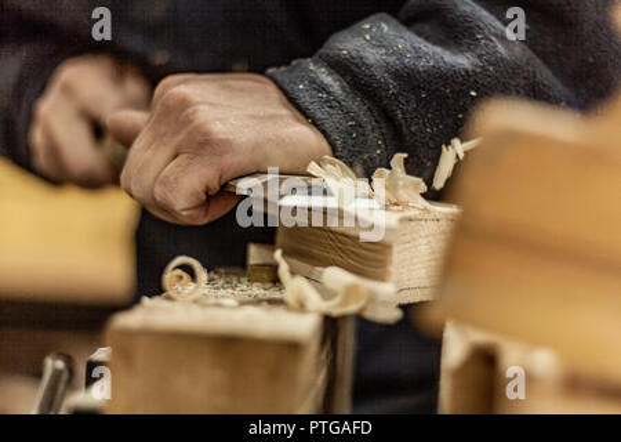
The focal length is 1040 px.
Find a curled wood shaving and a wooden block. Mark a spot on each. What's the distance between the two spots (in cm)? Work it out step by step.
Curled wood shaving: at (342, 292), depth ≈ 51.7 cm
Wooden block: at (218, 358), depth ≈ 47.0 cm
Difference in the image plane ≈ 6.3 cm
Depth difference = 51.7 − 47.0 = 4.7 cm
Total distance = √(difference in the image plane² + depth difference²) = √(6.3² + 4.7²) = 7.9 cm
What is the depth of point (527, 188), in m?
0.443
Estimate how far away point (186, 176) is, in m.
0.636
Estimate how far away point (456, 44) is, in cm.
68.9
